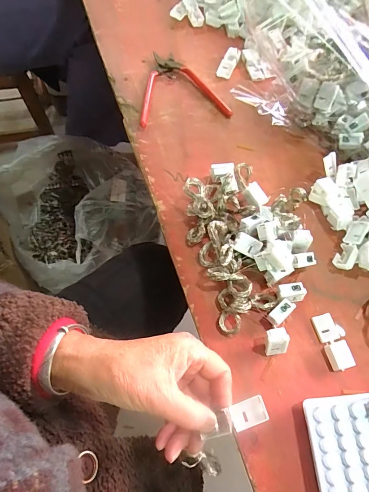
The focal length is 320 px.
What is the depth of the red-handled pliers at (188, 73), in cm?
44.5
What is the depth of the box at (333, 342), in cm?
31.4
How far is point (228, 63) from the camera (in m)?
0.46
